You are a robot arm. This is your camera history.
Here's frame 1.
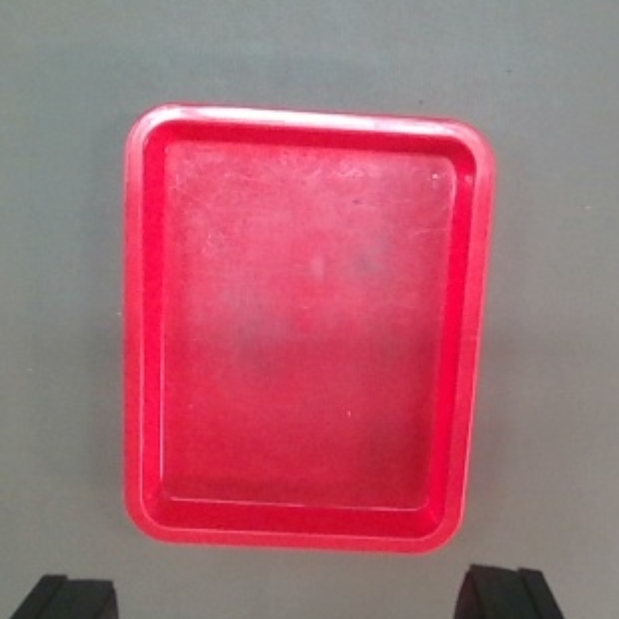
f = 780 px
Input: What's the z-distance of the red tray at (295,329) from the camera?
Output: 23.8 in
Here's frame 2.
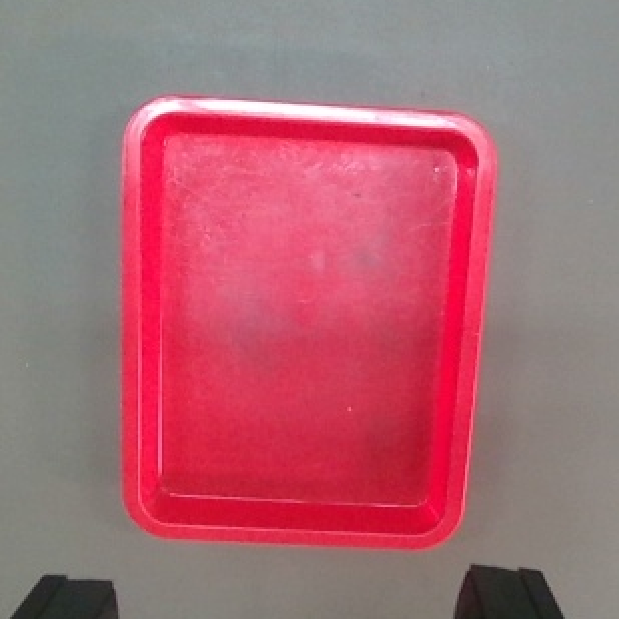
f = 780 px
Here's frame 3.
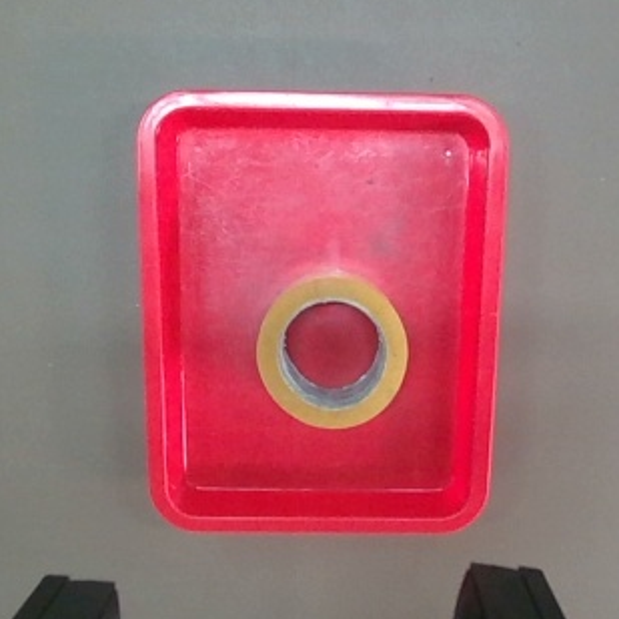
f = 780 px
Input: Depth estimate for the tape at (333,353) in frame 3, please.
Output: 24.0 in
